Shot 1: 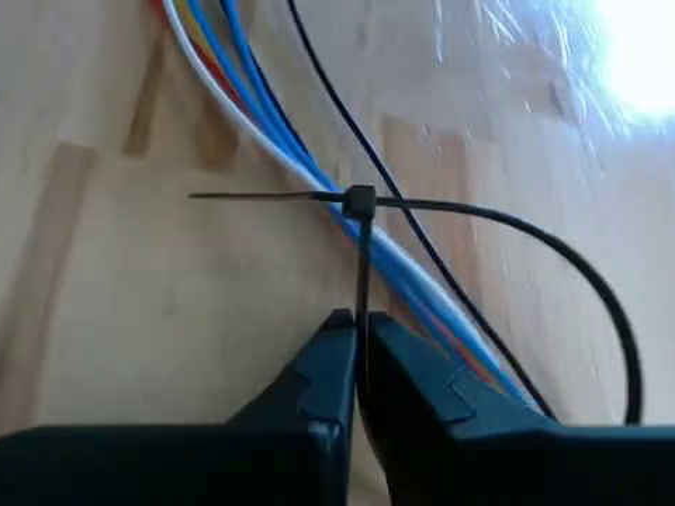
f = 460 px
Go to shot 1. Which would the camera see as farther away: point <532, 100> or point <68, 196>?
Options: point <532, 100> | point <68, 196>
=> point <532, 100>
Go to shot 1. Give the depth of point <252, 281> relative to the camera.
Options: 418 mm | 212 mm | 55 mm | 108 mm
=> 108 mm
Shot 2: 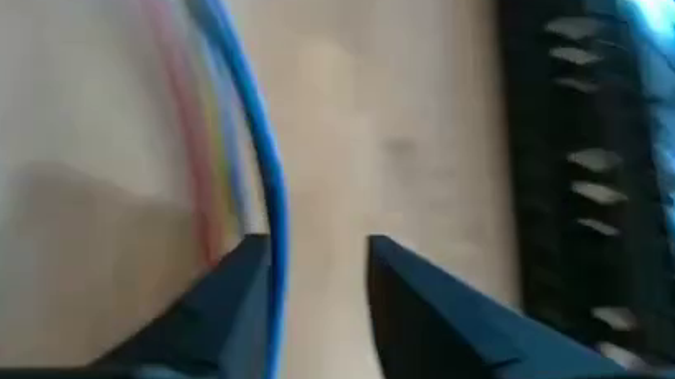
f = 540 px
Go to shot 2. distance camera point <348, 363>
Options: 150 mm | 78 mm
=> 150 mm
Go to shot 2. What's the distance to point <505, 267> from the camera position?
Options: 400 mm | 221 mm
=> 221 mm
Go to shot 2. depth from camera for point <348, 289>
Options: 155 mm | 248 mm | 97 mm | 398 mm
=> 155 mm
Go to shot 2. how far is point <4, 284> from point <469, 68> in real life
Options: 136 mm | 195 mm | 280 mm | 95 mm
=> 195 mm
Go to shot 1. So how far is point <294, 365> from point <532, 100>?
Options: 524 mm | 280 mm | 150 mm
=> 150 mm
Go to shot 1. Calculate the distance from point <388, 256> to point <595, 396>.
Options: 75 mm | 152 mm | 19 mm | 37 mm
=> 75 mm
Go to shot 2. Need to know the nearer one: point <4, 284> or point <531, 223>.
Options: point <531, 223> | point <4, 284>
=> point <4, 284>
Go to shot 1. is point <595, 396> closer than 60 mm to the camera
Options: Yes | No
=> No
